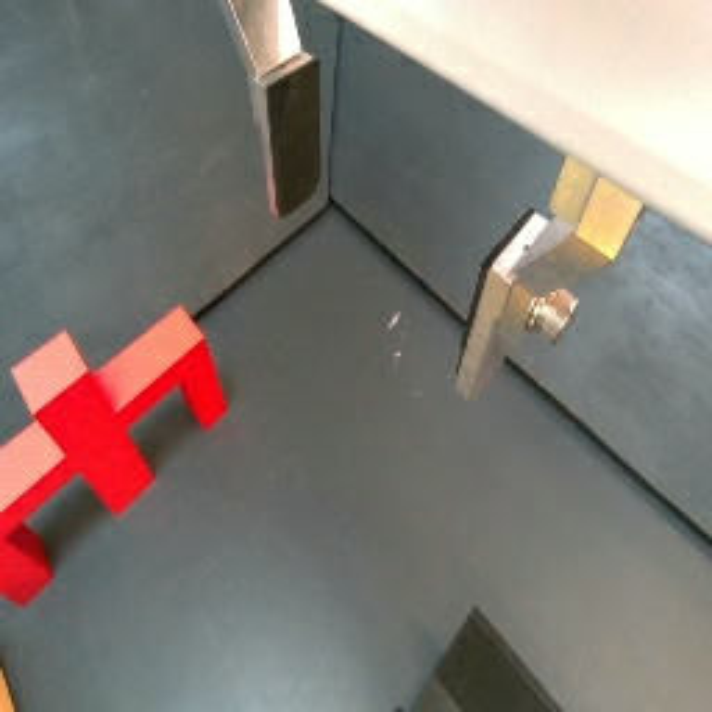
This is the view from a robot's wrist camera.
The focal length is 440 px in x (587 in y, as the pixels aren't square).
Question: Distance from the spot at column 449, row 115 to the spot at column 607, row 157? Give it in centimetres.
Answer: ~34.3 cm

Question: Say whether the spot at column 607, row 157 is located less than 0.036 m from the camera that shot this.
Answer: No

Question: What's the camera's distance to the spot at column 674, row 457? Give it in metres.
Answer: I'd estimate 0.289 m.

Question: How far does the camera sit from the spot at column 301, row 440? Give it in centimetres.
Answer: About 32.5 cm from the camera.

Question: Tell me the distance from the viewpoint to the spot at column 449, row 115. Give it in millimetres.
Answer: Maybe 375 mm.

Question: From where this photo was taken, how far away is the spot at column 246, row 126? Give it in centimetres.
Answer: Close to 39.0 cm.

